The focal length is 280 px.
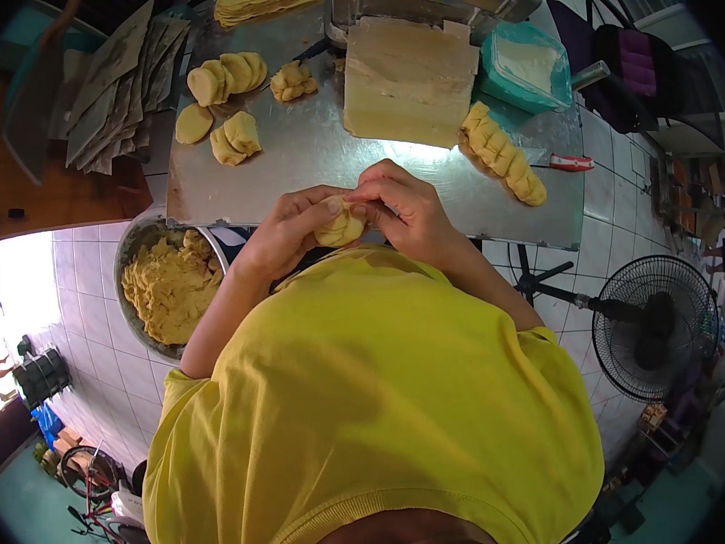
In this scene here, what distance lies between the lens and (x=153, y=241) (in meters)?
0.605

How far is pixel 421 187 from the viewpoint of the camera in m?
0.236

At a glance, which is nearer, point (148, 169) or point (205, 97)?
point (205, 97)

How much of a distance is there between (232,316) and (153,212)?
0.498 meters

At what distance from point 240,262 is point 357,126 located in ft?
0.767

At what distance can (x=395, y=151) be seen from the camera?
1.162ft

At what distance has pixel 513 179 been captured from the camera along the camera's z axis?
344 millimetres

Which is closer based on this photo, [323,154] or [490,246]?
[323,154]

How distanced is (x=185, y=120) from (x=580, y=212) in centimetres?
151.5

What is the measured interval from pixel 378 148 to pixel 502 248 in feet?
2.871

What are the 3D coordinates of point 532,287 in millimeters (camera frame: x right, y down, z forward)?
(714, 61, 1013)

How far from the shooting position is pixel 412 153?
0.354m

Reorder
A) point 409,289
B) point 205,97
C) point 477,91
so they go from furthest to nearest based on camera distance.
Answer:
point 477,91 > point 205,97 > point 409,289

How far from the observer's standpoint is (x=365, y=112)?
1.067 ft

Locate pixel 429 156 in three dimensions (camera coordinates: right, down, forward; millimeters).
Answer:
(94, -159, 356)

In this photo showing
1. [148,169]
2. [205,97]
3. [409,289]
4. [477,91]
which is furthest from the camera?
[148,169]

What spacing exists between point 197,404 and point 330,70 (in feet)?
1.446

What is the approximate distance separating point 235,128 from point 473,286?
0.343 m

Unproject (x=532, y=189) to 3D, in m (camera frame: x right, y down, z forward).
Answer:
(0.251, -0.121, 0.343)

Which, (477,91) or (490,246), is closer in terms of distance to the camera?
(477,91)

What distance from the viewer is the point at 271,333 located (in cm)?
19.5

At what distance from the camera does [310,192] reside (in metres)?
0.262

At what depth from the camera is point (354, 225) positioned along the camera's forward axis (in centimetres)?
26.8
